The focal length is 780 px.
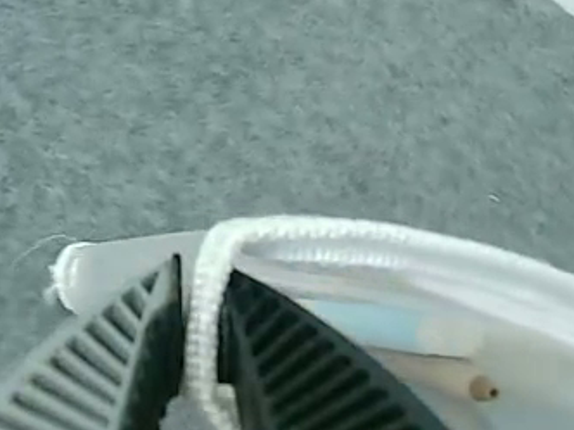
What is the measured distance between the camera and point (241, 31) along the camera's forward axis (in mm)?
371

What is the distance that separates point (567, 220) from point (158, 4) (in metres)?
0.218

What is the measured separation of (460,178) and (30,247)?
0.194 metres

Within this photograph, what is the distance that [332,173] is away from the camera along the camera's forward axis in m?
0.350

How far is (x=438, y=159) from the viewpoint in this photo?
367 mm

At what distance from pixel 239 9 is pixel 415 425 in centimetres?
31.0

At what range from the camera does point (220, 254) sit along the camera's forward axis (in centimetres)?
13.9

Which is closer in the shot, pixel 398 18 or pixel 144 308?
pixel 144 308

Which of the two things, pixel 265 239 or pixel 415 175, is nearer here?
pixel 265 239

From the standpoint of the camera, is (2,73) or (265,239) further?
(2,73)

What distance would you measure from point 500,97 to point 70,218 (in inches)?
8.58

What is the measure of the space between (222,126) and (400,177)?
0.277ft

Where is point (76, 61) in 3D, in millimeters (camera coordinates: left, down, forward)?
(93, -68, 343)

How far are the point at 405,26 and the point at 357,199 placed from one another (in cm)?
10.6

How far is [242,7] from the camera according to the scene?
0.377 m

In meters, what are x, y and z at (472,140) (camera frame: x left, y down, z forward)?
(-0.089, -0.036, 0.376)

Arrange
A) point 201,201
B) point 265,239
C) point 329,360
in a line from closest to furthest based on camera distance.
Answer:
1. point 329,360
2. point 265,239
3. point 201,201

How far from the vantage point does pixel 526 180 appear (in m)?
0.374

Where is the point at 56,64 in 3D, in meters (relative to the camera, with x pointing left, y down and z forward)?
(0.101, -0.066, 0.340)

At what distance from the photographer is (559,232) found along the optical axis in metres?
0.366

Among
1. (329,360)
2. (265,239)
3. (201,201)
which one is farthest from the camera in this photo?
(201,201)

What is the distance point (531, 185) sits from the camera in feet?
1.224

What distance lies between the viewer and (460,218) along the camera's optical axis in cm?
35.6
